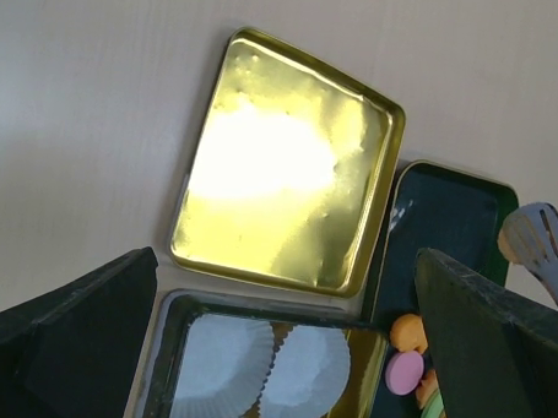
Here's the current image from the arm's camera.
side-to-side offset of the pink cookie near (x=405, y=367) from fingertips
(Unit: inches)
right: 4.0 in

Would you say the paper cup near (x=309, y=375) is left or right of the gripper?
right

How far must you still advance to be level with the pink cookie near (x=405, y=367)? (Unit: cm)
8.5 cm

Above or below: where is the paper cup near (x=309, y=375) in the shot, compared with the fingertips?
below

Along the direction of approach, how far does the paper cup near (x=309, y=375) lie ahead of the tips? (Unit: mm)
57 mm

